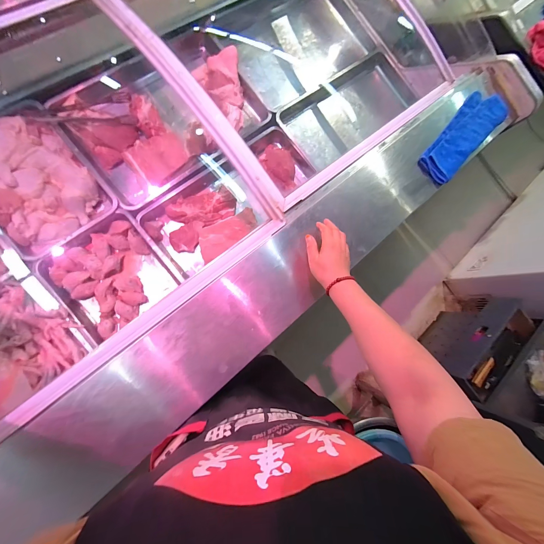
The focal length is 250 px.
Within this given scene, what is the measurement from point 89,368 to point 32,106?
747 millimetres

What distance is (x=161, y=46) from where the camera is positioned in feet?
1.915

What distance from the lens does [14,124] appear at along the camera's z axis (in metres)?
0.678

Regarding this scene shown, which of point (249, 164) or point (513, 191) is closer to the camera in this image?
point (249, 164)

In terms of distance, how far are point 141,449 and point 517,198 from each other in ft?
7.890

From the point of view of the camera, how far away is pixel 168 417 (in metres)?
0.484

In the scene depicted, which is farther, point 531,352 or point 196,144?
point 531,352

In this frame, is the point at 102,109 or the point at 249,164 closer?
the point at 249,164

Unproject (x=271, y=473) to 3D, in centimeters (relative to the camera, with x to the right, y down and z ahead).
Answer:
(-0.1, 16.4, 20.5)

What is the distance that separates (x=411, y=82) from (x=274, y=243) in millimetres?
930

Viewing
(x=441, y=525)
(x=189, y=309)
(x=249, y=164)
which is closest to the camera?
(x=441, y=525)

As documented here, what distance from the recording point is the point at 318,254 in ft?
1.625

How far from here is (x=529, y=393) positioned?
3.307ft

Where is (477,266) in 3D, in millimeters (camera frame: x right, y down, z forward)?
(1185, -29, 1452)

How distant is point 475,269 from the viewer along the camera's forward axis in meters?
1.444

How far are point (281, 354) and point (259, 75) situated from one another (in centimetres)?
124.1

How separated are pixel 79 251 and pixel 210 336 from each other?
0.496 m

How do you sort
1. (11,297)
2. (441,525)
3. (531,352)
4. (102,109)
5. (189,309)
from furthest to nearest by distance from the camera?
(531,352) → (102,109) → (11,297) → (189,309) → (441,525)

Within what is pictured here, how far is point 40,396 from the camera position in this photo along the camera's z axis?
0.453 m

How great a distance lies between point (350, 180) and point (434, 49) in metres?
0.525

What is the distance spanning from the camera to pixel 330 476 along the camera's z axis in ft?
0.642

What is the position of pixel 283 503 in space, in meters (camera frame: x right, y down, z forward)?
(0.009, 0.169, 0.184)

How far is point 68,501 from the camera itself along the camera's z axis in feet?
1.367
